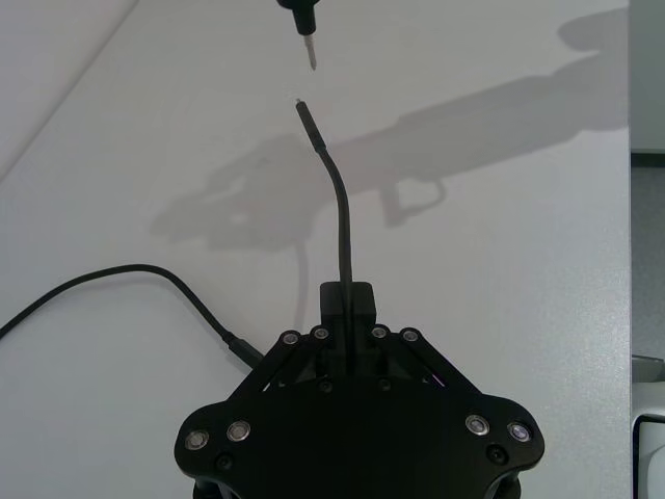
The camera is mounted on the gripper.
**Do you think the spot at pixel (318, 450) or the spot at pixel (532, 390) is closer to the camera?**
spot at pixel (318, 450)

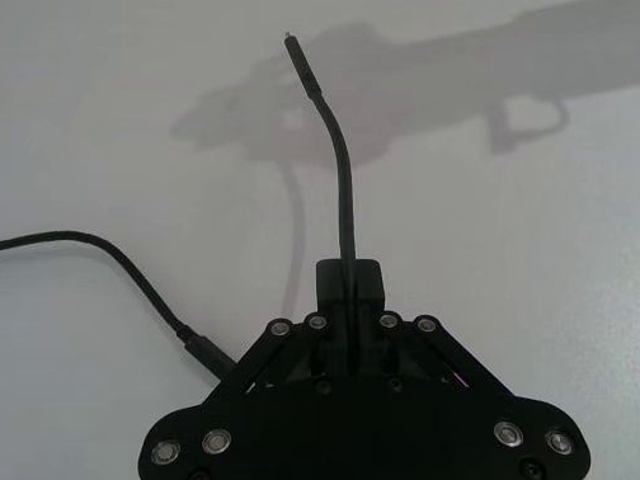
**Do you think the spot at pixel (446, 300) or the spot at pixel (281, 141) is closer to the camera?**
spot at pixel (446, 300)

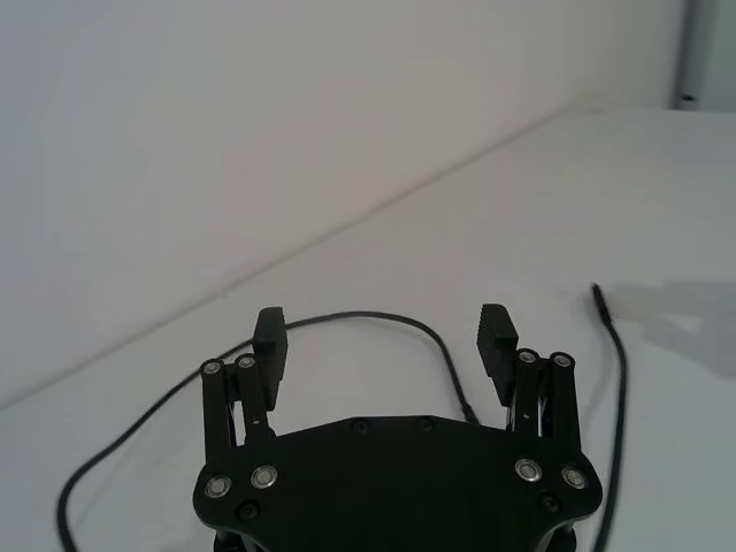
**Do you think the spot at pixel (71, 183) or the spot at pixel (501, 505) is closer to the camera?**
spot at pixel (501, 505)

